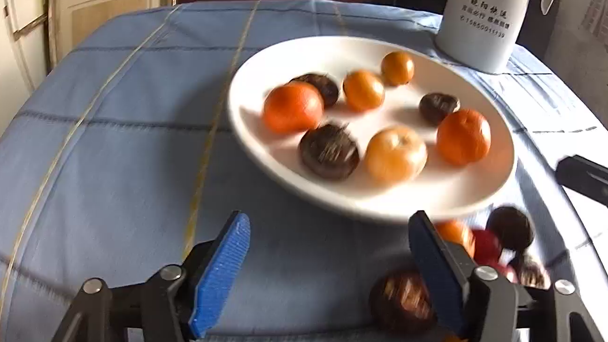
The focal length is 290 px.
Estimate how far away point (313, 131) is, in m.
0.195
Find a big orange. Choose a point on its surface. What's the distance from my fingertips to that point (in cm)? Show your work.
Where the fingertips would meet: pixel (327, 219), depth ≈ 13.1 cm
Big orange: pixel (291, 107), depth ≈ 19.7 cm
Ahead = object depth − fingertip depth = 19.7 − 13.1 = 6.6 cm
Right of the fingertips ≈ -2.5 cm
Down from the fingertips ≈ -5.9 cm
Distance = √(ahead² + right² + down²) = √(6.6² + (-2.5)² + (-5.9)²) = 9.2 cm
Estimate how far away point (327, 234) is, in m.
0.178
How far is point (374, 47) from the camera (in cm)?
33.6
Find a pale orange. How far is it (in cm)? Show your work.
Location: (396, 153)
Edges: (386, 127), (404, 182)
Size in pixels = √((404 − 386)² + (182 − 127)²) = 58 px
True size ≈ 3.9 cm
Distance = focal length × true size / size in pixels = 290 × 3.9 / 58 = 19.5 cm
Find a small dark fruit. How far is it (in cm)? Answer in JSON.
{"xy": [438, 107], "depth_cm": 25.7}
